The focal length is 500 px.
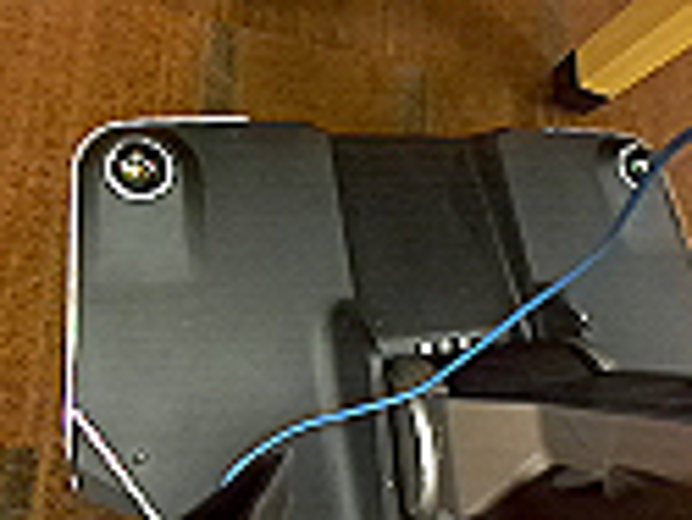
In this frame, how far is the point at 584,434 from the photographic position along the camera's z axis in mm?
244

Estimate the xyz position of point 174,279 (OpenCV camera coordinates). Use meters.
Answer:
(-0.140, 0.016, 0.413)

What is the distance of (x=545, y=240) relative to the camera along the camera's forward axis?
20.45 inches

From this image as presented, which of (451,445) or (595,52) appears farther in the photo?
(595,52)

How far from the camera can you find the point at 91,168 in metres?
0.421

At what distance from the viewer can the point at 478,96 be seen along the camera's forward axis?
0.890 meters

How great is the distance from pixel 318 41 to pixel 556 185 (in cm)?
47.5

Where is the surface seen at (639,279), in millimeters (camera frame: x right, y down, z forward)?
(321, 21, 540)

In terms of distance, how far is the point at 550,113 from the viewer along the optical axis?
3.045ft

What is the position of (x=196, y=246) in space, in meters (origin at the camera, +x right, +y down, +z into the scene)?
(-0.125, -0.012, 0.425)

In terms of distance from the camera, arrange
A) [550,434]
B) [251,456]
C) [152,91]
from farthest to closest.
[152,91]
[251,456]
[550,434]

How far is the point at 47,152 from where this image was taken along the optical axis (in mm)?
679

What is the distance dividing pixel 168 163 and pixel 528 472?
1.171 feet

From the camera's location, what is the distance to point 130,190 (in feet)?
1.372

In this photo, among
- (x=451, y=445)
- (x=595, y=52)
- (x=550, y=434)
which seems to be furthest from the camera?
(x=595, y=52)

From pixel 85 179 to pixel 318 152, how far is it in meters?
0.200

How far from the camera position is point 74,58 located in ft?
2.326

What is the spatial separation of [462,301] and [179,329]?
26.6cm

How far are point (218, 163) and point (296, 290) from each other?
0.135 meters

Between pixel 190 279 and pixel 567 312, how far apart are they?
35.8cm

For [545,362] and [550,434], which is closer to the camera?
[550,434]

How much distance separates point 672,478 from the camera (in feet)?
0.635

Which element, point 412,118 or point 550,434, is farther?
point 412,118
